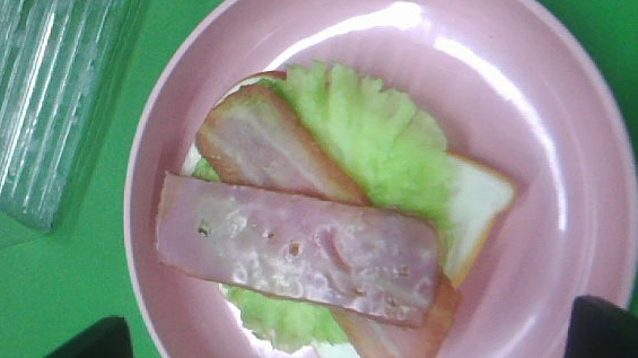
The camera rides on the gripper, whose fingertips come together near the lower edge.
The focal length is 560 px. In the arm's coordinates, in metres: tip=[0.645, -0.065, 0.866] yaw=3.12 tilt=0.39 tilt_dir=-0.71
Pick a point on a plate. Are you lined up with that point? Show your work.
Plate: pixel (427, 23)
Spot straight below the gripper: (411, 253)
Gap right in the picture: about -0.001 m
Gap up in the picture: about 0.090 m
Picture right, in the arm's axes = (cos(yaw), sin(yaw)) = (cos(3.12), sin(3.12)) = (-1.000, 0.022)
Picture up, in the arm's axes = (-sin(yaw), cos(yaw)) = (-0.022, -1.000)
Move = gap right * picture right + gap up * picture up = -0.001 * (-1.000, 0.022) + 0.090 * (-0.022, -1.000) = (-0.001, -0.090) m
New position = tip + move = (0.645, -0.065) + (-0.001, -0.090) = (0.644, -0.155) m
Distance to move = sqrt((-0.001)^2 + (-0.090)^2) = 0.090 m
Lined up (within 0.02 m)? 0.090 >= 0.02, so no
